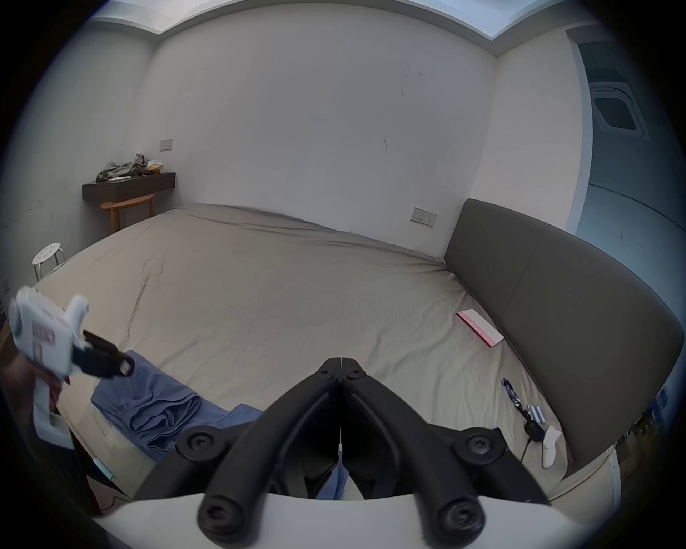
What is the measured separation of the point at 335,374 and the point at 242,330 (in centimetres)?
43.2

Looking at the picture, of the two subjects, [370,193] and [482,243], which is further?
[370,193]

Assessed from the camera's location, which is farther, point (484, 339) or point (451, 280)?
point (451, 280)

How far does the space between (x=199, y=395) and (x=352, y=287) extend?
590 mm

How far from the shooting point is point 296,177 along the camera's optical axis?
4.021 ft

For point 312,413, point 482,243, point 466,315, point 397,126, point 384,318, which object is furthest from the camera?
point 397,126

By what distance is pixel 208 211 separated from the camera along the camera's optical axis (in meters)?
1.14

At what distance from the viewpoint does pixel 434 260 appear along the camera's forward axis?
1.34m

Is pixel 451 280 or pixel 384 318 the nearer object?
pixel 384 318

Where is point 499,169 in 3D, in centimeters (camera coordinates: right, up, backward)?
(95.8, 64.6, -88.8)

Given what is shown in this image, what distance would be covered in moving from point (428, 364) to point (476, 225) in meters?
0.95

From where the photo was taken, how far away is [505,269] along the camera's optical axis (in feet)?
2.43

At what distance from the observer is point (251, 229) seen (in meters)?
1.02

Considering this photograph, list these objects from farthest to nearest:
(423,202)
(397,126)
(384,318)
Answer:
(423,202) → (397,126) → (384,318)

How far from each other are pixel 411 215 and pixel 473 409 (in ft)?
3.97

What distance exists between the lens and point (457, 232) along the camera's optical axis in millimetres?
1232

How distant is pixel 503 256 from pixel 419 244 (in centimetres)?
67.7

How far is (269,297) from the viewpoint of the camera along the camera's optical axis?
22.76 inches

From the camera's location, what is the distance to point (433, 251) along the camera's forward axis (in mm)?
1410

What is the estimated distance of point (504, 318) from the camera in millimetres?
687

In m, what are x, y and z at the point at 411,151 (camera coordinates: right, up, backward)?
(0.441, 0.804, -1.112)

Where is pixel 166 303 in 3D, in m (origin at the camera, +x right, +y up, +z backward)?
(-0.489, -0.081, -0.416)

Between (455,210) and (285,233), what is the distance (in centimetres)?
116.3
